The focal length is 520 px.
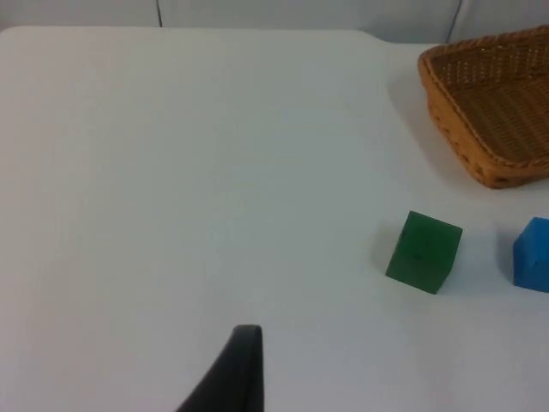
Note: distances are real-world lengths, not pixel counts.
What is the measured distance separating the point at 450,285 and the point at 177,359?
0.261 meters

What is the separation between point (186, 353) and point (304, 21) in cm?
47.1

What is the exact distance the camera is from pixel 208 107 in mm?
628

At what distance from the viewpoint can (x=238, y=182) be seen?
0.565 meters

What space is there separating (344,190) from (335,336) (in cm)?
16.8

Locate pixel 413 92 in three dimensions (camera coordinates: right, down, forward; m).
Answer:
(0.169, -0.154, 0.661)

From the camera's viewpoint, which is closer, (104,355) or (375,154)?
(104,355)

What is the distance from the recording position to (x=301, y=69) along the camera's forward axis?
67.6cm

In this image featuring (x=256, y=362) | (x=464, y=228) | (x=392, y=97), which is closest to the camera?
(x=256, y=362)

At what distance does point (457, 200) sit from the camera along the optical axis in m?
0.564

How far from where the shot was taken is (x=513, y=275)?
1.682 feet

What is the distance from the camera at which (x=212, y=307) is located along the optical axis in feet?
1.572

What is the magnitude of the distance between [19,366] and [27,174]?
0.211 metres

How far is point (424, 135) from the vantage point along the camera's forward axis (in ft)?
2.027

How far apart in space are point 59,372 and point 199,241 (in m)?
0.167

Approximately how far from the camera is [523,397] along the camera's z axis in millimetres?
445

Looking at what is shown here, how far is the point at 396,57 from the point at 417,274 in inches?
13.44

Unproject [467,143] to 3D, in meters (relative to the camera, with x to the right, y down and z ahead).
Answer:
(0.196, -0.074, 0.548)

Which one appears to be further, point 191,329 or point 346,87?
point 346,87

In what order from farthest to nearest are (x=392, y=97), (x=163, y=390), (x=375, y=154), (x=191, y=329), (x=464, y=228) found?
(x=392, y=97), (x=375, y=154), (x=464, y=228), (x=191, y=329), (x=163, y=390)

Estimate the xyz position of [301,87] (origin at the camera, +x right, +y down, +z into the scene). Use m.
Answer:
(0.029, -0.160, 0.657)

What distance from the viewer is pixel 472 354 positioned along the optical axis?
0.465 meters
